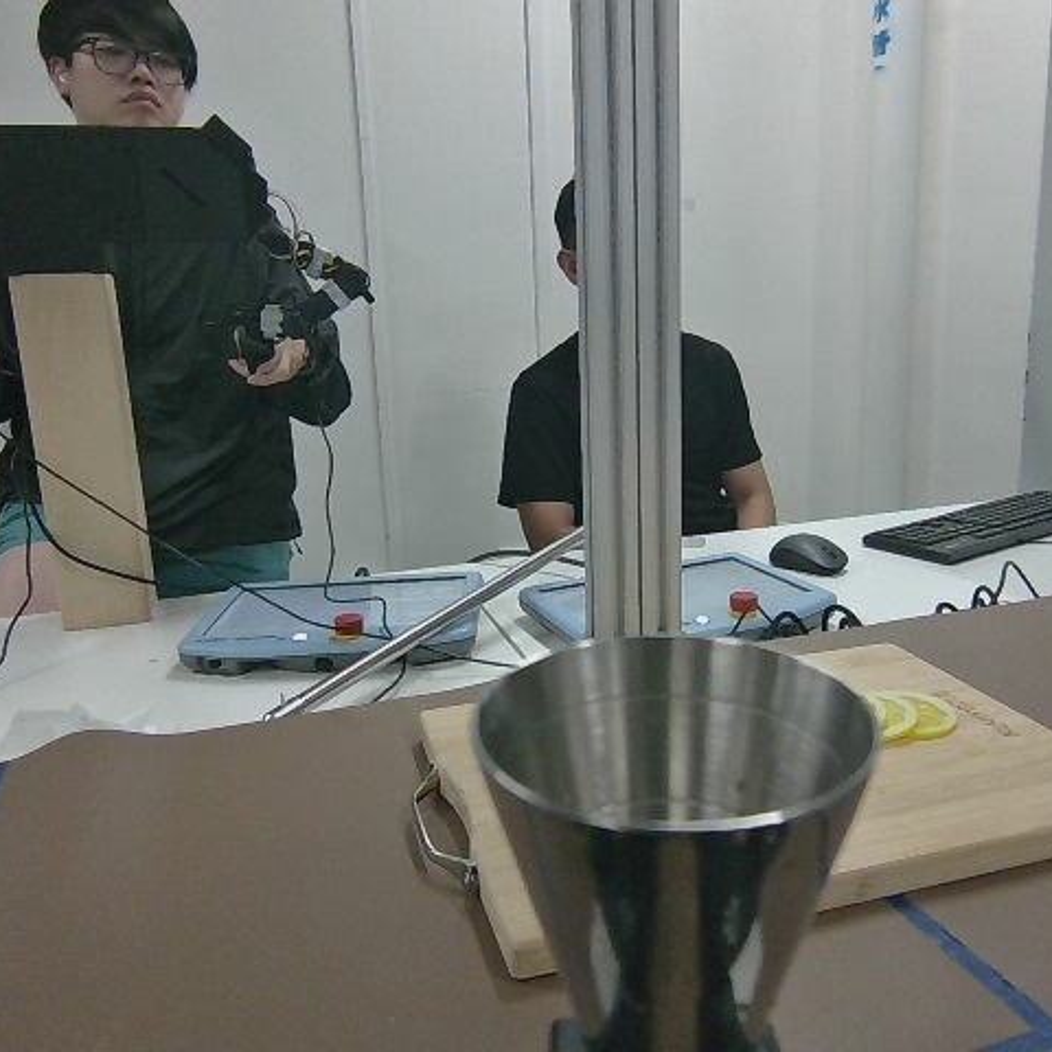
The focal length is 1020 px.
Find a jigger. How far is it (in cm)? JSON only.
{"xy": [678, 779], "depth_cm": 16.3}
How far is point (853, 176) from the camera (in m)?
2.729
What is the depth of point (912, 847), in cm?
45.4
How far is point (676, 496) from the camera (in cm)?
68.5
